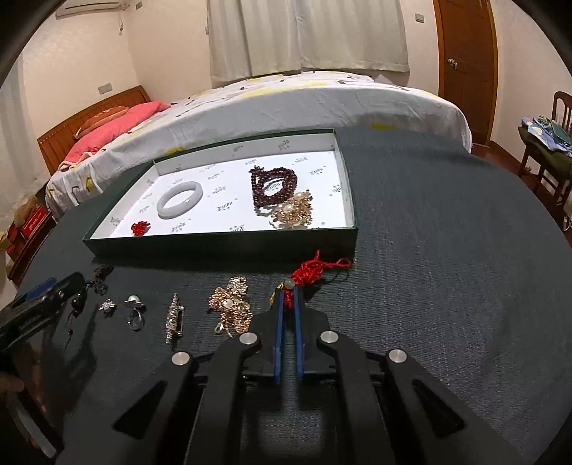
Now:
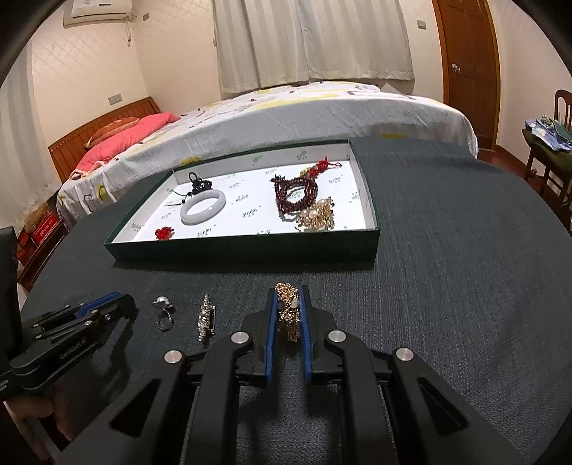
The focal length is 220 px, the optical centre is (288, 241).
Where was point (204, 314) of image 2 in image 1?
[171, 315]
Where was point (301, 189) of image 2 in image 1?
[280, 180]
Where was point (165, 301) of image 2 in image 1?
[136, 300]
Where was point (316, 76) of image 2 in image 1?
[309, 65]
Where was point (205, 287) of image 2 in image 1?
[176, 286]
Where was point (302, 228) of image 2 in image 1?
[277, 223]
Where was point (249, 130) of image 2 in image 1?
[234, 119]
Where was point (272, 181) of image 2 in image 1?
[250, 172]
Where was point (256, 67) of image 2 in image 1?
[248, 56]
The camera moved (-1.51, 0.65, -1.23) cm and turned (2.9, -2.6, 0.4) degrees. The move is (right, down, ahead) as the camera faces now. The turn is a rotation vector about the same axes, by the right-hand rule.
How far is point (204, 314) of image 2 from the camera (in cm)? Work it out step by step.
Match in image 1: (171, 315)
Lens distortion: too large to triangulate
Estimated depth: about 15.4 cm
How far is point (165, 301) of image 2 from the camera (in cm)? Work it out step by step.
Match in image 1: (136, 300)
Lens distortion: too large to triangulate
Estimated depth: about 16.3 cm
